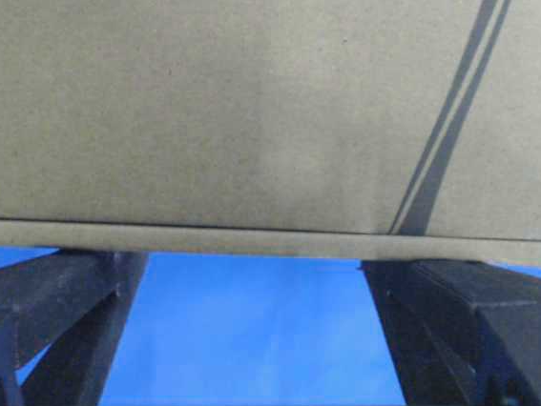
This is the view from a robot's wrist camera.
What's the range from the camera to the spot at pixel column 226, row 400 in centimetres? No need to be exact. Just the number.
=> 31
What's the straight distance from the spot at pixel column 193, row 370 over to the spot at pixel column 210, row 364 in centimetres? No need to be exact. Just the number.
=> 1
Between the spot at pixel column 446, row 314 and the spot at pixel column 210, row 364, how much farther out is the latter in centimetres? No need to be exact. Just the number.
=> 20
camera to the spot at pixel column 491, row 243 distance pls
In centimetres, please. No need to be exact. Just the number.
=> 12
